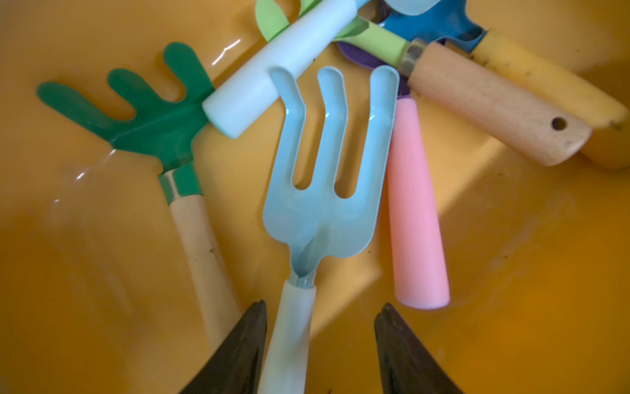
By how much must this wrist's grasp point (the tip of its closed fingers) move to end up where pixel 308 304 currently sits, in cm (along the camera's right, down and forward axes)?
(-0.4, 0.1, 1.2)

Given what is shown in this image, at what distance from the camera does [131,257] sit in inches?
5.09

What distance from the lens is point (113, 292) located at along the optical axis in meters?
0.13

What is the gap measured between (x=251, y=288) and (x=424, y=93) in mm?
145

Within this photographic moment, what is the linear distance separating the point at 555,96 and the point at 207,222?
0.630 ft

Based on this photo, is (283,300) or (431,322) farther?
(431,322)

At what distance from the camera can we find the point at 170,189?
11.7 centimetres

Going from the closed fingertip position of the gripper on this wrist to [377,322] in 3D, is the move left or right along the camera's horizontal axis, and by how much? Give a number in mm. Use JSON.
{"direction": "right", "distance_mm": 25}

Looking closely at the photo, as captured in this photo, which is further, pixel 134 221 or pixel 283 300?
pixel 134 221

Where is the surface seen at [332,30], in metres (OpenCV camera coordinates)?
(0.009, -0.084, 0.123)

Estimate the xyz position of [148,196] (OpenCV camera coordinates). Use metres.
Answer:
(-0.099, 0.003, 0.129)

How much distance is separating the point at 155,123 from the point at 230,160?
0.04 meters

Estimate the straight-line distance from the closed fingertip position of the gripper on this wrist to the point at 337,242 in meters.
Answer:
0.04

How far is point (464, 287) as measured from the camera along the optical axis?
0.13 meters

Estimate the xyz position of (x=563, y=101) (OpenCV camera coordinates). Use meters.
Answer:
(0.123, -0.042, 0.109)

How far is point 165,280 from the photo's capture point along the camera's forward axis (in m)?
0.13

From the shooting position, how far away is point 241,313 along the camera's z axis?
0.12 meters

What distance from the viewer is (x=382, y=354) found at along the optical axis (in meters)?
0.09

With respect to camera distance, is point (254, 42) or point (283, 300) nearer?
point (283, 300)

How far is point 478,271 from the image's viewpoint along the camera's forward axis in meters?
0.13

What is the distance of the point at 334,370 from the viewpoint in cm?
12.6

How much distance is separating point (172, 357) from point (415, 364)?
0.14 metres

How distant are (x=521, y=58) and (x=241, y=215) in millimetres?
173

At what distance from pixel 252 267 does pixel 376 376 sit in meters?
0.09

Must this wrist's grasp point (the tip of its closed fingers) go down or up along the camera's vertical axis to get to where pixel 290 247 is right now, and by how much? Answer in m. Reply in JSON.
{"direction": "up", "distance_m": 0.021}
